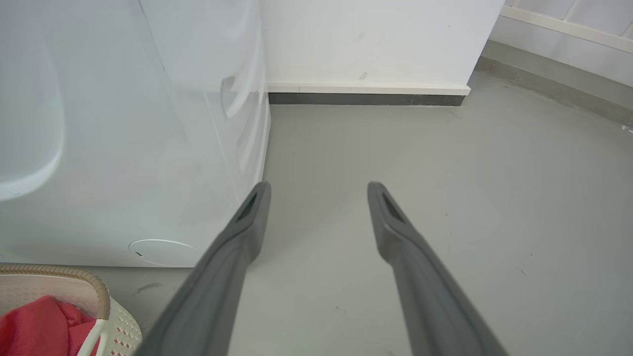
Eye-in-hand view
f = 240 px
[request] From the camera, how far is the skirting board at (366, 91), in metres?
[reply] It's roughly 0.836 metres from the lens.
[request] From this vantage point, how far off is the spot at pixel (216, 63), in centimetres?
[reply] Depth: 29.6 centimetres.
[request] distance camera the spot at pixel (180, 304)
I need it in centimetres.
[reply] About 6.1 centimetres from the camera.
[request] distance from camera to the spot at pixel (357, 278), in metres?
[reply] It's about 0.465 metres away.
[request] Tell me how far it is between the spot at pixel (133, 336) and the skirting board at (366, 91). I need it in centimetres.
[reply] Roughly 84.0 centimetres.
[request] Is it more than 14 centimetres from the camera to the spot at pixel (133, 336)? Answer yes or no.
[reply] yes
